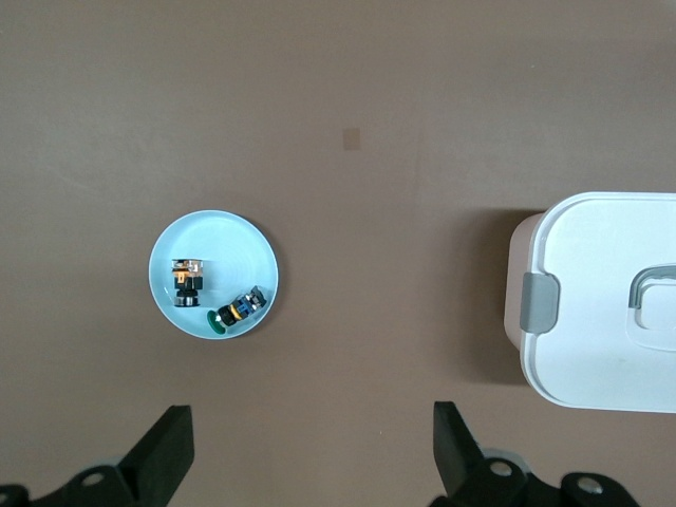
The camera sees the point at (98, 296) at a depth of sixty centimetres.
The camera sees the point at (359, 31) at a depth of fifty-five centimetres.
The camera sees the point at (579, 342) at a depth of forty-three centimetres.
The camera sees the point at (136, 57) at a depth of fifty-six centimetres.
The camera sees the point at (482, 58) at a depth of fifty-five centimetres.
